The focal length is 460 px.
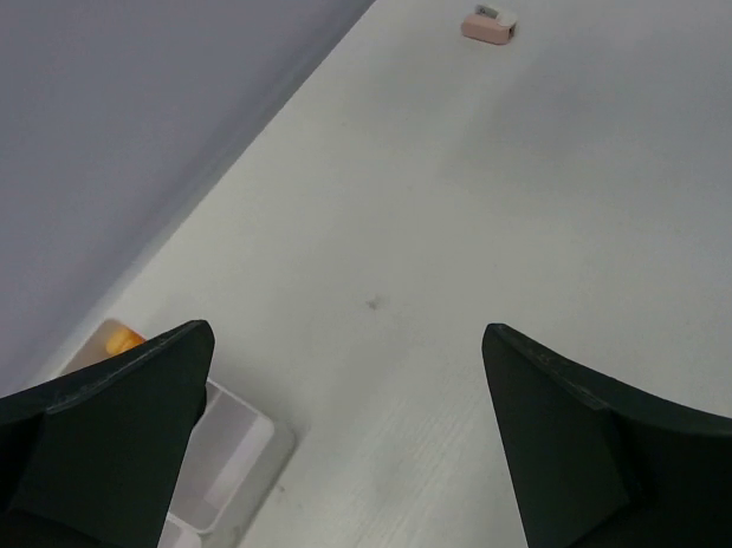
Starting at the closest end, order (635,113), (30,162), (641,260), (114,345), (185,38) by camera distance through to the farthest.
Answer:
(114,345), (30,162), (641,260), (185,38), (635,113)

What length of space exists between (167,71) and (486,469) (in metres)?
0.49

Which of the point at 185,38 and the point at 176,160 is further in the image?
the point at 176,160

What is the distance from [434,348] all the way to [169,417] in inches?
13.48

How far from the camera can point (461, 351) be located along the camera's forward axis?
0.43 meters

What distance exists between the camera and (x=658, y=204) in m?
0.47

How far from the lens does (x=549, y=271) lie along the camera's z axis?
45.4 cm

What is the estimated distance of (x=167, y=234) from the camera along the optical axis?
553 mm

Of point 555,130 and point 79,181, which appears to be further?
point 555,130

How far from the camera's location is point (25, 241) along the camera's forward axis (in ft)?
1.43

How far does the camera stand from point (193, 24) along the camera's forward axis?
0.48 meters

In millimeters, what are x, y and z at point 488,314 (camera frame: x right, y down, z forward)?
(118, 39, 445)

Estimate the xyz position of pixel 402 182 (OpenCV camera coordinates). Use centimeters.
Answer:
(4.2, -10.3, 52.5)

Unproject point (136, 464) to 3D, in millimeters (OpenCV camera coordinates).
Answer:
(-52, 43, 103)

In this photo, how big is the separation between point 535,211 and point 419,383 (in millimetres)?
217

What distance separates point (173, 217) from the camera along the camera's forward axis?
1.848 ft

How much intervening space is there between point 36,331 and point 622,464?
22.82 inches

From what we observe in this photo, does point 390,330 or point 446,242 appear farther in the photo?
point 446,242

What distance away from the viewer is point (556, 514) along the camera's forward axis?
0.10m

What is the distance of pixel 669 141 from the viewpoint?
49.3cm

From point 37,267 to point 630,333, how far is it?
0.58 metres

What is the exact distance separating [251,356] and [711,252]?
45.7 cm

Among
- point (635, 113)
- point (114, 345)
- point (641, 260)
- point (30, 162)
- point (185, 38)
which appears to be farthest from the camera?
point (635, 113)
